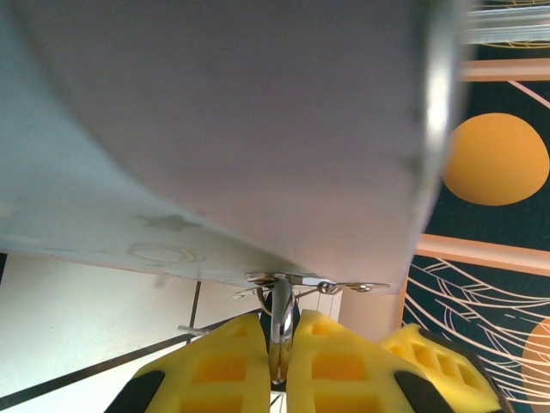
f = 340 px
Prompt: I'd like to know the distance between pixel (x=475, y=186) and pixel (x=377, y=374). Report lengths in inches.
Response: 27 inches

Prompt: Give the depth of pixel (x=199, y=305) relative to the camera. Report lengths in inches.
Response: 7 inches

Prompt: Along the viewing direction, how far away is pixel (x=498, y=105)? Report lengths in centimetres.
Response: 63 centimetres

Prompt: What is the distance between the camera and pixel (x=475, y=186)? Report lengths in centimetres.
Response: 63 centimetres

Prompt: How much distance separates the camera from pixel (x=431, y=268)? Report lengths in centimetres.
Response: 64 centimetres

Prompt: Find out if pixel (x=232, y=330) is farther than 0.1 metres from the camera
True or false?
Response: False

